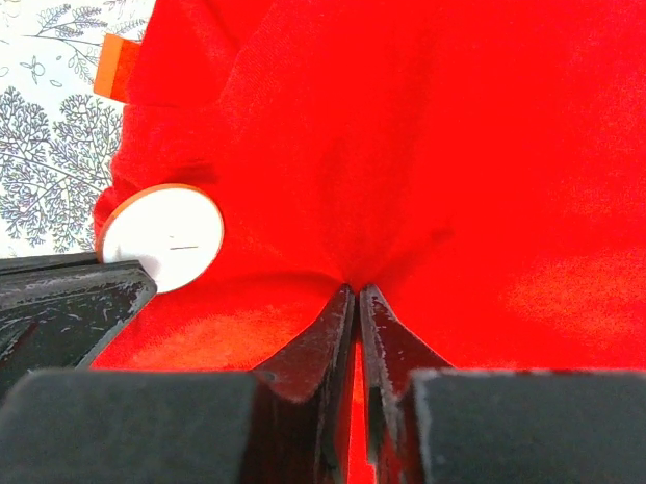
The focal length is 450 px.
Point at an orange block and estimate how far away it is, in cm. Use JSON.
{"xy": [118, 56], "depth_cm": 17.7}
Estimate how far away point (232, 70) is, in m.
0.173
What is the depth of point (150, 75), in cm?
17.8
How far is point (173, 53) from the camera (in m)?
0.179
